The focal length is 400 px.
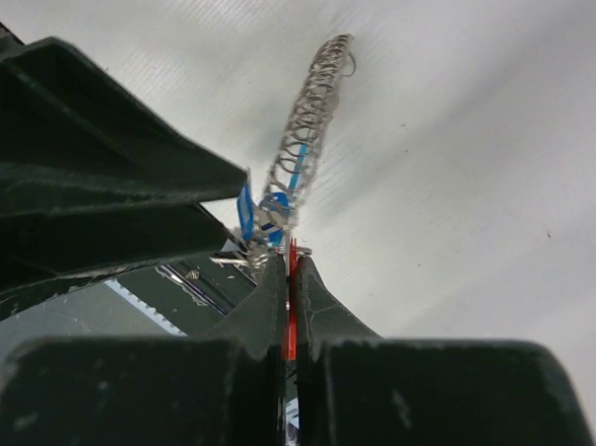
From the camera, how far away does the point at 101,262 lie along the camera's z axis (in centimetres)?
13.7

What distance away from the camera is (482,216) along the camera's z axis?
331mm

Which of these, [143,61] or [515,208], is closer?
[143,61]

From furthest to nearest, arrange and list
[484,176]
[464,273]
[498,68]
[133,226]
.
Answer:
[464,273] → [484,176] → [498,68] → [133,226]

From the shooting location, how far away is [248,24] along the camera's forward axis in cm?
27.8

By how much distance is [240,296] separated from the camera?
1.279 feet

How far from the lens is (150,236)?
15.0cm

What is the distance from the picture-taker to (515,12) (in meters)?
0.261

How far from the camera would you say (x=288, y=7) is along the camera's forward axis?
0.889ft

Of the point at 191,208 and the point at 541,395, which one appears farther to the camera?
the point at 191,208

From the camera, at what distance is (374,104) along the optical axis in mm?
297

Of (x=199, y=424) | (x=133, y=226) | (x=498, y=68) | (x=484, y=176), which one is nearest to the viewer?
(x=199, y=424)

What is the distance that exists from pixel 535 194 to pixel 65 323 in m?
0.477

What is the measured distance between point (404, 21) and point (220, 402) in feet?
0.961

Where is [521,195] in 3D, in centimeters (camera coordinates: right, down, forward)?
(18.1, -2.3, 32.0)

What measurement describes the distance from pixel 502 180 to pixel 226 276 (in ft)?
0.836

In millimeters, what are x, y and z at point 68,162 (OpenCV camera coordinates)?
(-67, -18, 115)

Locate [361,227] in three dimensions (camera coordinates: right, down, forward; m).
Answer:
(0.056, 0.004, 0.346)

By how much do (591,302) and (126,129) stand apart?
41.2cm

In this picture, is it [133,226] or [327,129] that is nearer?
[133,226]

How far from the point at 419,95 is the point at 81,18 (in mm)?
255

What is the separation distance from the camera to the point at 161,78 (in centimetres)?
30.1

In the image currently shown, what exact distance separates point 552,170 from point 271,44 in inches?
9.35
